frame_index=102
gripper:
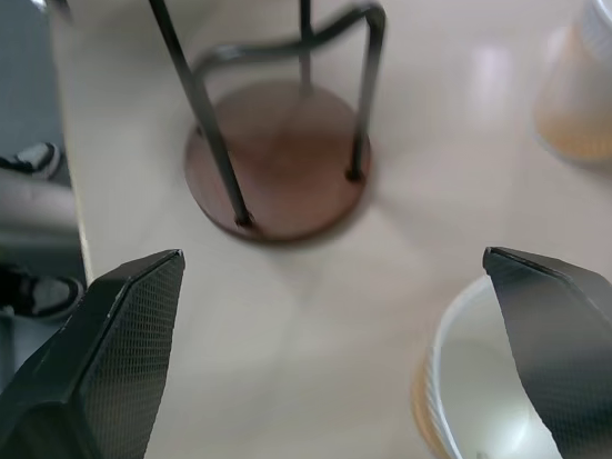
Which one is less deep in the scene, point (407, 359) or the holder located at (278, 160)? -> point (407, 359)
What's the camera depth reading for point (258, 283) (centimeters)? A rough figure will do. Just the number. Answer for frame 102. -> 22
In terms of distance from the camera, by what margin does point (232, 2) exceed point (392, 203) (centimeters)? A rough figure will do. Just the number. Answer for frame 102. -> 6
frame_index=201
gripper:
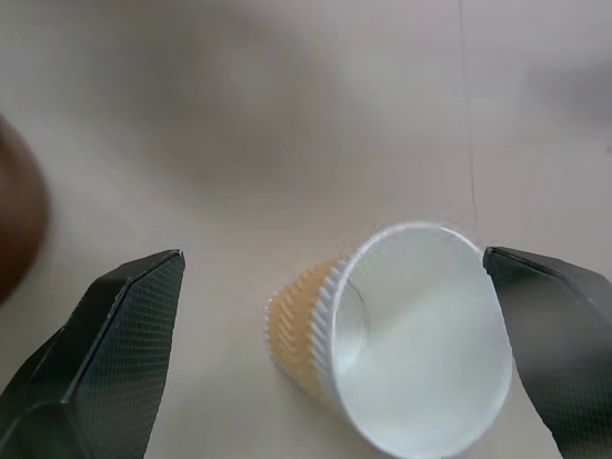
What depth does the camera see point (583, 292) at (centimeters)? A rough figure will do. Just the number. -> 7
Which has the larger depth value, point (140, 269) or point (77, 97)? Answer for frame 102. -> point (77, 97)
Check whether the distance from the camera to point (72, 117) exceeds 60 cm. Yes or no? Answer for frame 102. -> no
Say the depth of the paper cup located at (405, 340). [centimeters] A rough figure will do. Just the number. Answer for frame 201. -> 19
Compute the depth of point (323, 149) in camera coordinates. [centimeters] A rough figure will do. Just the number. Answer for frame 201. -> 24
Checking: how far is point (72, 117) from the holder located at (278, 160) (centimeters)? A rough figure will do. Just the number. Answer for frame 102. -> 13
